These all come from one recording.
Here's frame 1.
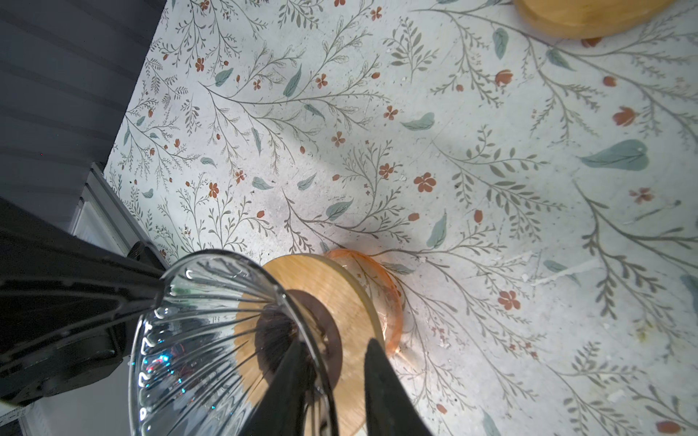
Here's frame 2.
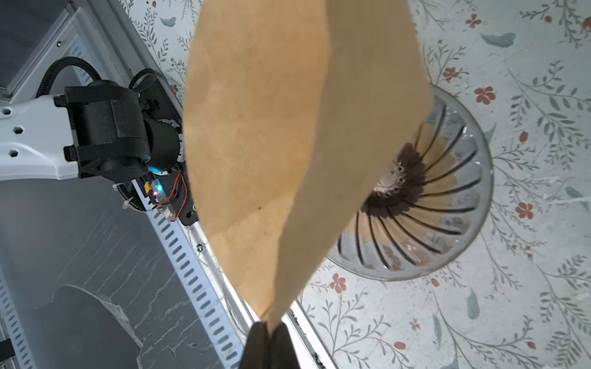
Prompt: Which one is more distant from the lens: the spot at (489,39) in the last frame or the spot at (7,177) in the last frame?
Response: spot at (489,39) in the last frame

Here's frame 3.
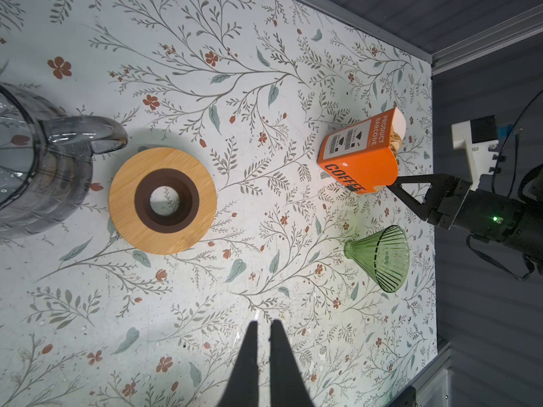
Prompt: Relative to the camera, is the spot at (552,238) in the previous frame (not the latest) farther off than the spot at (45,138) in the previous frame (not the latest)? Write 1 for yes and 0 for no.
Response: 1

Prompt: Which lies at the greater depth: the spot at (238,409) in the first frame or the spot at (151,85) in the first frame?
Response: spot at (151,85) in the first frame

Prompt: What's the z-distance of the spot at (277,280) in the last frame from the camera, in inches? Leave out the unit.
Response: 13.1

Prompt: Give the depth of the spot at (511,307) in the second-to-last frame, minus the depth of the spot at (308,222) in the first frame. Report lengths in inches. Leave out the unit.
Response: 1.8

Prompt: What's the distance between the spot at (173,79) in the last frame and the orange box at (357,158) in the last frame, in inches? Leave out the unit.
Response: 9.7

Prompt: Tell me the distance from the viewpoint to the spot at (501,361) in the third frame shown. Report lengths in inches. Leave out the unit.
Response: 22.9

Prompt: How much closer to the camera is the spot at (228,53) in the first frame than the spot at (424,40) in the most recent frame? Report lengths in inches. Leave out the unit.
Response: 9.8

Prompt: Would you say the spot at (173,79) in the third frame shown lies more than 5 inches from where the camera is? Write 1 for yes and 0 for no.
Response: 1

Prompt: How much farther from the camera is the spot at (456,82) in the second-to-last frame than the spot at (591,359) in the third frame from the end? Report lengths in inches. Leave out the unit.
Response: 5.6

